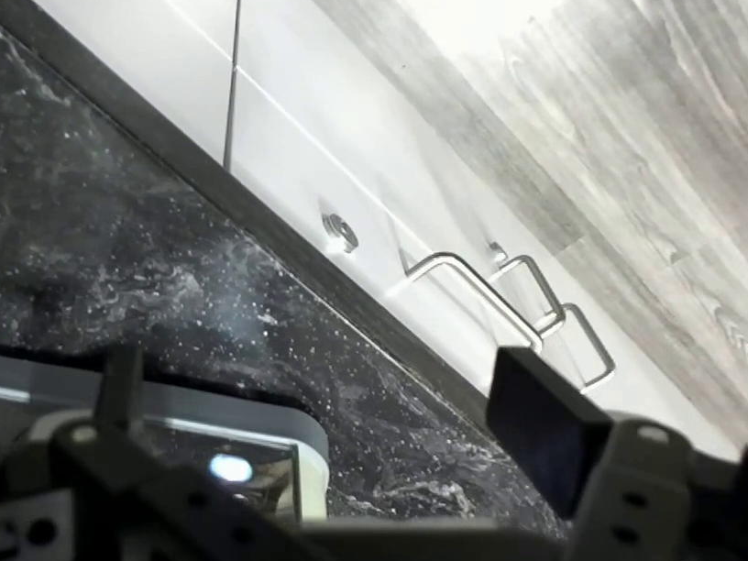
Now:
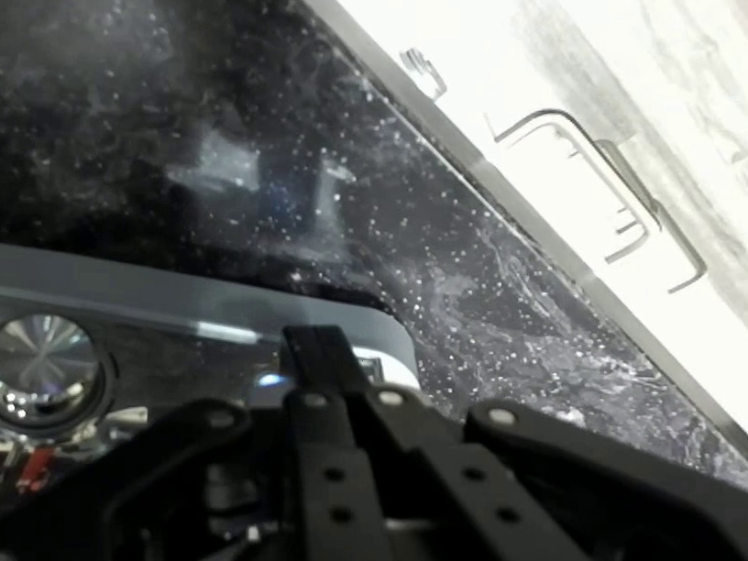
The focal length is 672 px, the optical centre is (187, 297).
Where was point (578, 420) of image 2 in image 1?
[459, 491]
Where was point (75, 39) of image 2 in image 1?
[92, 238]
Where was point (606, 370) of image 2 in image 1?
[470, 453]
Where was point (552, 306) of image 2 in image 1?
[422, 407]
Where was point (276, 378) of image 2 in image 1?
[223, 458]
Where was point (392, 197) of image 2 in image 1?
[302, 334]
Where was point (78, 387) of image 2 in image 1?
hidden
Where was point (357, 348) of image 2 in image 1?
[281, 438]
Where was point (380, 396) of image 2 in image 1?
on the gripper
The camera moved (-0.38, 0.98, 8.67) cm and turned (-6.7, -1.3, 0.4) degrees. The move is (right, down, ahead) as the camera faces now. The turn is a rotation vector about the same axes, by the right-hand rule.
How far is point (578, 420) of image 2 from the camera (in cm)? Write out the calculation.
Same point in image 1: (459, 491)
Lens distortion: small
Without the rotation = (459, 491) rotated by (6.7, 1.3, -0.4) degrees = (471, 408)
Disparity in x = 471 - 578 = -107 px
Pixels from centre = 471 - 187 = 284 px
Depth = (focal length * move right - pixels from centre * move ahead) / disparity = (672 * (-0.38) - 284 * 8.67) / (-107) = (-255.36 - 2462.28) / (-107) = -2717.64 / (-107) = 25.4 cm
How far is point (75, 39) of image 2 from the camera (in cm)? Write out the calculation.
Same point in image 1: (92, 238)
Lens distortion: small
Without the rotation = (92, 238) rotated by (6.7, 1.3, -0.4) degrees = (105, 159)
Disparity in y = 159 - 39 = 120 px
Pixels from centre = 159 - 297 = -138 px
Depth = (focal length * move down - pixels from centre * move ahead) / disparity = (672 * 0.98 - (-138) * 8.67) / 120 = (658.56 - (-1196.46)) / 120 = 1855.02 / 120 = 15.5 cm
